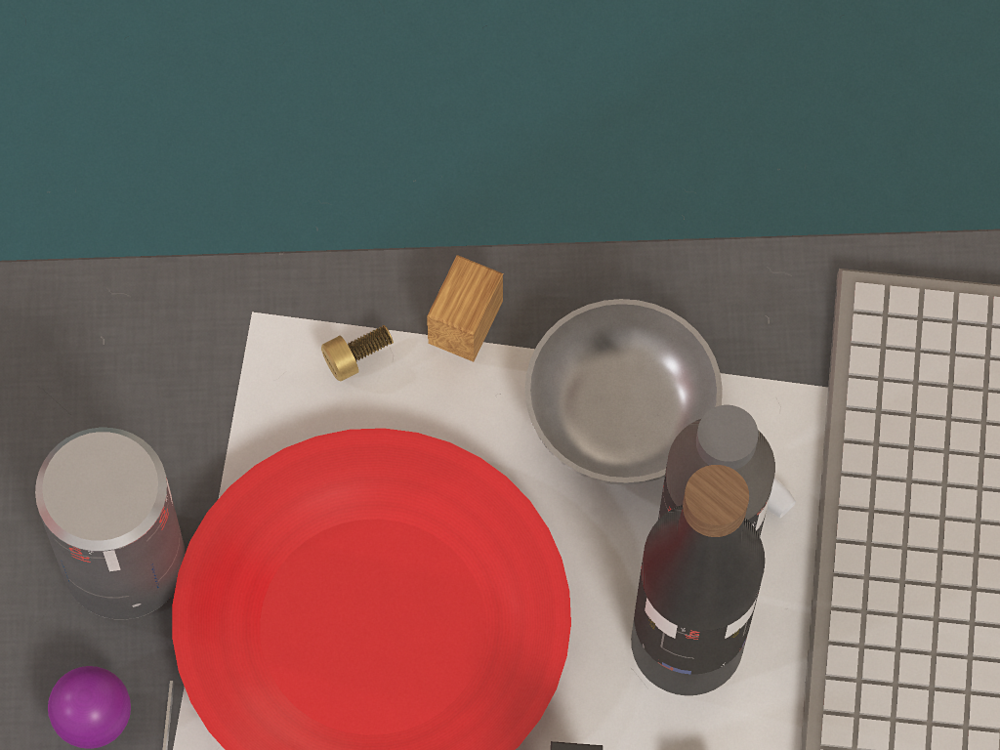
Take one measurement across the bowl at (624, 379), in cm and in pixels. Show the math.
Physical size ≈ 10.6 cm
Edge pixels: (559, 461), (676, 315)
Size in the image = √((676 − 559)² + (461 − 315)²) = 187 px
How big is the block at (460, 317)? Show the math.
Physical size ≈ 5.3 cm
Edge pixels: (445, 350), (485, 266)
Size in the image = √((485 − 445)² + (350 − 266)²) = 93 px
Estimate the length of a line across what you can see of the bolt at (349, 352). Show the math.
Physical size ≈ 4.0 cm
Edge pixels: (327, 364), (390, 333)
Size in the image = √((390 − 327)² + (364 − 333)²) = 70 px
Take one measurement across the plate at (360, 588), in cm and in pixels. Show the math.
Physical size ≈ 20.7 cm
Edge pixels: (176, 588), (568, 588)
Size in the image = 568 − 176 = 392 px
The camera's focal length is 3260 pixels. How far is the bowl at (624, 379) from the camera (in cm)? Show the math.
Distance from the camera = focal length × physical size / size in the image = 3260 × 10.6 / 187 = 184.8 cm
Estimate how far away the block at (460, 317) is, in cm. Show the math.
Distance from the camera = focal length × physical size / size in the image = 3260 × 5.3 / 93 = 185.8 cm
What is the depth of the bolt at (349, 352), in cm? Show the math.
Distance from the camera = focal length × physical size / size in the image = 3260 × 4.0 / 70 = 186.3 cm
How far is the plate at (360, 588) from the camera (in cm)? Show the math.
Distance from the camera = focal length × physical size / size in the image = 3260 × 20.7 / 392 = 172.1 cm
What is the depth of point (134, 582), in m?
1.68
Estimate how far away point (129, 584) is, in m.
1.68
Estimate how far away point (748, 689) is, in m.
1.72
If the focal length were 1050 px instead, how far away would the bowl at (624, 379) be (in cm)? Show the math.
Distance from the camera = focal length × physical size / size in the image = 1050 × 10.6 / 187 = 59.5 cm
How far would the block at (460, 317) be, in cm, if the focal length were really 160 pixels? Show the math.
Distance from the camera = focal length × physical size / size in the image = 160 × 5.3 / 93 = 9.1 cm
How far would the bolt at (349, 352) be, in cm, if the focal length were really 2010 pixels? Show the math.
Distance from the camera = focal length × physical size / size in the image = 2010 × 4.0 / 70 = 114.9 cm
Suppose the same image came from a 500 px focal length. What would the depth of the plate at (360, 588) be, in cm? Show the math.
Distance from the camera = focal length × physical size / size in the image = 500 × 20.7 / 392 = 26.4 cm
